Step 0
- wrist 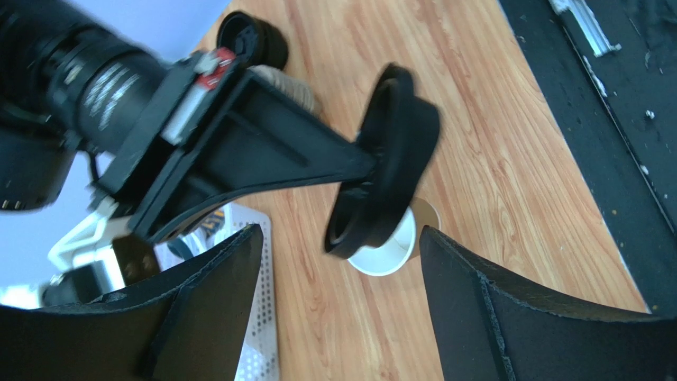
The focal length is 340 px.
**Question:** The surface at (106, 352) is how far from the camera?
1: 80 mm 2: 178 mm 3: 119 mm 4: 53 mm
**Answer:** 4

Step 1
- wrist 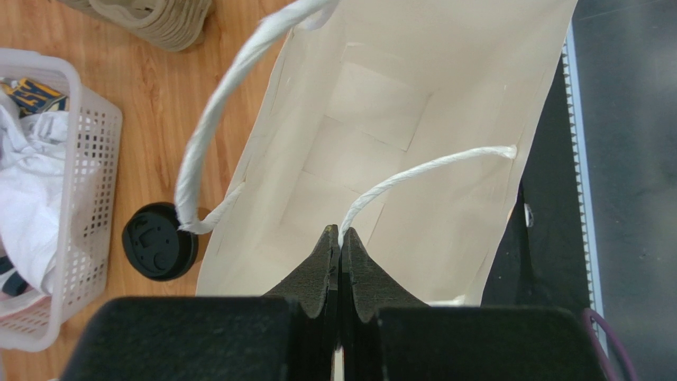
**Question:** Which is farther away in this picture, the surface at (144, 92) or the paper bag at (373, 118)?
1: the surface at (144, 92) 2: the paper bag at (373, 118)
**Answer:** 1

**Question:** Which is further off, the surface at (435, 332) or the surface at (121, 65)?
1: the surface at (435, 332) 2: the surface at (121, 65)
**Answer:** 2

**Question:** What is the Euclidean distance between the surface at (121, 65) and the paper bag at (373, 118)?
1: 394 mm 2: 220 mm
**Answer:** 1

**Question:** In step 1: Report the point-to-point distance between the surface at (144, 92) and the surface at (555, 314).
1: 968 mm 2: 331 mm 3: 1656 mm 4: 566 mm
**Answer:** 4

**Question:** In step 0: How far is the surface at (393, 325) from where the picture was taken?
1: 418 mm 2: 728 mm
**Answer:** 1

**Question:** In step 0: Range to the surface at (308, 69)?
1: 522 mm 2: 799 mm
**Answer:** 1

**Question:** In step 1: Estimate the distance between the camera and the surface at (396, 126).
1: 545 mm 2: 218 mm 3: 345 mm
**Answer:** 3

